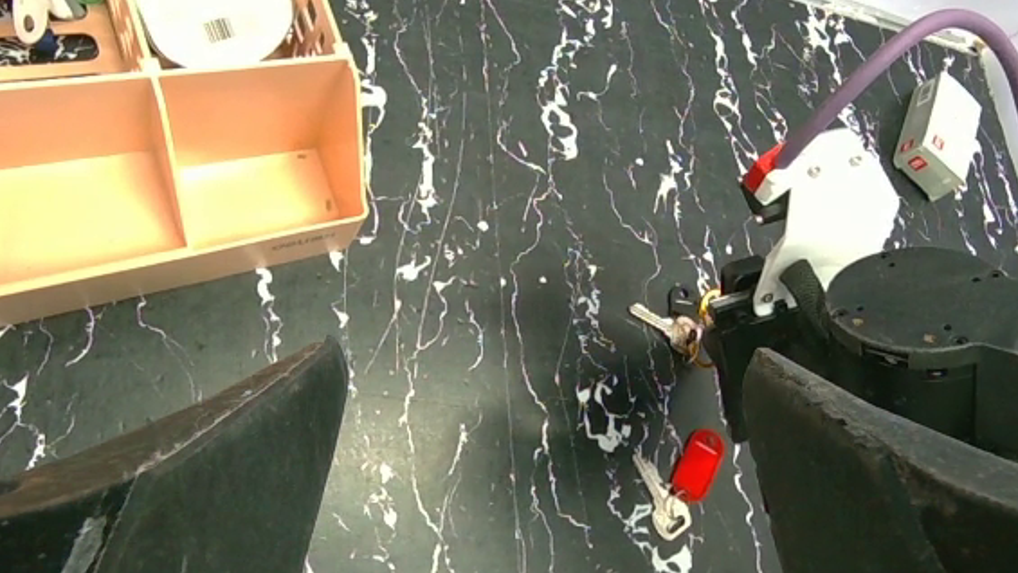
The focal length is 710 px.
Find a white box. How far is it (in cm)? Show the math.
Location: (941, 127)
Edges: (902, 126), (975, 147)
Apparent size = √((975 - 902)² + (147 - 126)²) = 76 px
True size ≈ 6.6 cm
Distance = focal length × true size / apparent size = 710 × 6.6 / 76 = 61.7 cm
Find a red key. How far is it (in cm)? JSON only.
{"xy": [696, 469], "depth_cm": 42.8}
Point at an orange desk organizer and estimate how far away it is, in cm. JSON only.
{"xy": [139, 177], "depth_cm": 33.6}
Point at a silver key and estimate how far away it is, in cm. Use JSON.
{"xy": [672, 514], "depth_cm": 41.7}
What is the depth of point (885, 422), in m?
0.10
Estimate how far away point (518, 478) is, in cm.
38.4
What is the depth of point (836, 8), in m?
0.68
